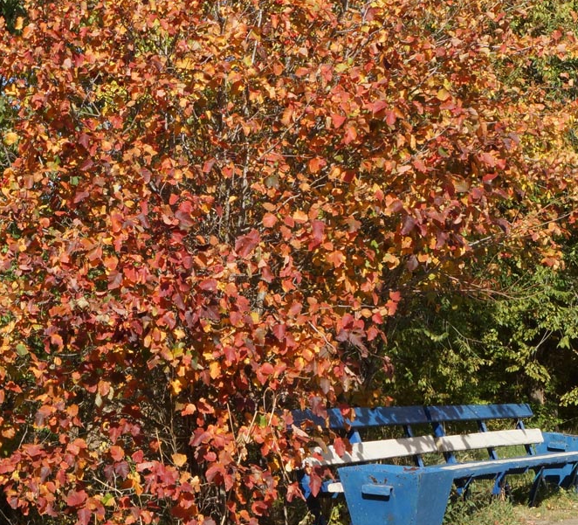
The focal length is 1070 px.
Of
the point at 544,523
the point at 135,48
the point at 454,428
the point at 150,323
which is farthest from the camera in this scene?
the point at 454,428

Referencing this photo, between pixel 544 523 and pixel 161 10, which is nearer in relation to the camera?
pixel 161 10

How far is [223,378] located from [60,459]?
98 cm

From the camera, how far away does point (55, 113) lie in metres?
6.35

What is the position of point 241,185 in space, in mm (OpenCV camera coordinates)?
(-291, -471, 6576)

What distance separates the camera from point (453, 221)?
6.16m

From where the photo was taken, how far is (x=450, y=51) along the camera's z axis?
6419 mm

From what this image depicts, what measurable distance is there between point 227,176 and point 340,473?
6.67ft

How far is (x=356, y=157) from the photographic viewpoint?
6.64m

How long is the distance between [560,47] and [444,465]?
339 centimetres

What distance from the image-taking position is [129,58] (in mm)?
6633

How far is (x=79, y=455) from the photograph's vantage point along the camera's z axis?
598 centimetres

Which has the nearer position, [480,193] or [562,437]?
[480,193]

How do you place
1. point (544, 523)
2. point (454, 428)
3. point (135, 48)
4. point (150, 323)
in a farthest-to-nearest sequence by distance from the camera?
point (454, 428), point (544, 523), point (135, 48), point (150, 323)

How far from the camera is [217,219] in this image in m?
6.55

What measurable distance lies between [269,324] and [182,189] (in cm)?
128

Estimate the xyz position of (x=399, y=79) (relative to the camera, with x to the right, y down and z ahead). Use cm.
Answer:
(66, -110, 639)

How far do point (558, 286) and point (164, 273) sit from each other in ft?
34.3

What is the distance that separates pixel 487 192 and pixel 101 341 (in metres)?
2.46

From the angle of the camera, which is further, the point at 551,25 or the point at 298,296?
the point at 551,25

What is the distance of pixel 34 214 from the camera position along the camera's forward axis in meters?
6.22

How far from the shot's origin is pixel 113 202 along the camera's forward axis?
233 inches

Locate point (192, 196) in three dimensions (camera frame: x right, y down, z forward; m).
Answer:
(-0.54, -0.37, 6.02)
